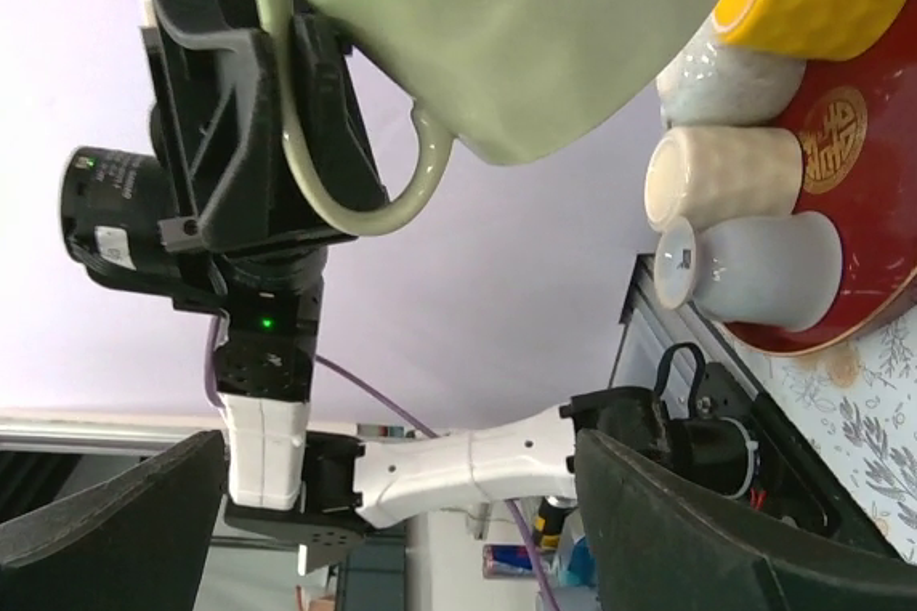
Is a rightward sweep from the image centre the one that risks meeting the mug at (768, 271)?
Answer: yes
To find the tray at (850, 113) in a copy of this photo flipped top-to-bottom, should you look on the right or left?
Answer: right
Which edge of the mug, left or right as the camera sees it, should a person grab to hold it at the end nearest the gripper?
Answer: left
